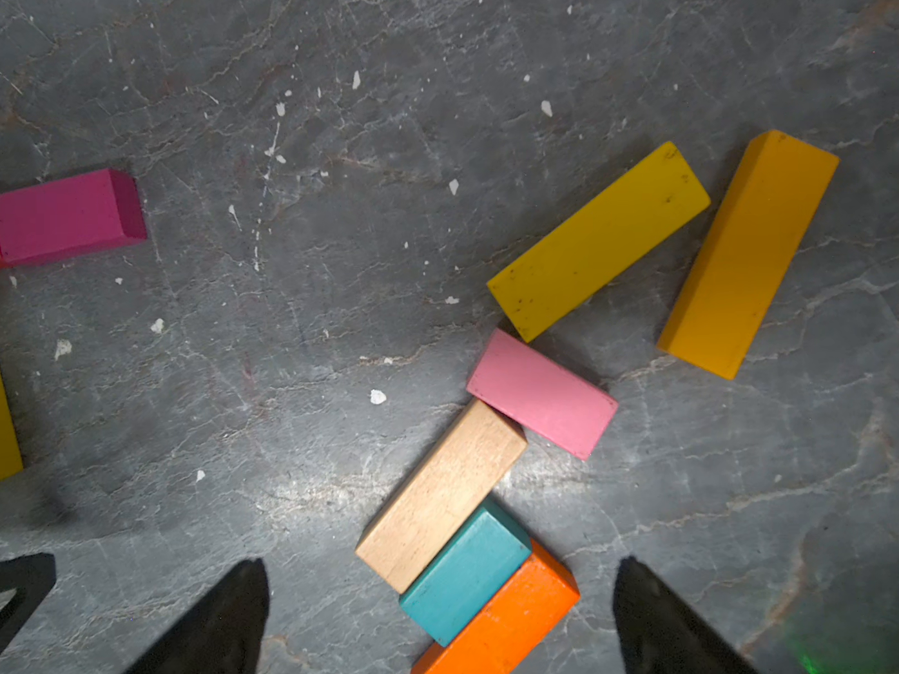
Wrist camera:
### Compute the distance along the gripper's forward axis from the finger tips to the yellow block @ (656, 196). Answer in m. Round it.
Approximately 0.12 meters.

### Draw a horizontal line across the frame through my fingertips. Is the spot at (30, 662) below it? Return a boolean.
True.

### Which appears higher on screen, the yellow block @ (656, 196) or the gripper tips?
The yellow block @ (656, 196).

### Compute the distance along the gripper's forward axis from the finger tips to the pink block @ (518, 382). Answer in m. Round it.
Approximately 0.10 meters.

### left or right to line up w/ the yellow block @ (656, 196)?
Right.

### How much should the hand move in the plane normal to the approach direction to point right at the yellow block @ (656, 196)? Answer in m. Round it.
Right by 0.08 meters and up by 0.06 meters.

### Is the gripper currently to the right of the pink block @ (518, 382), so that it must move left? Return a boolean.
False

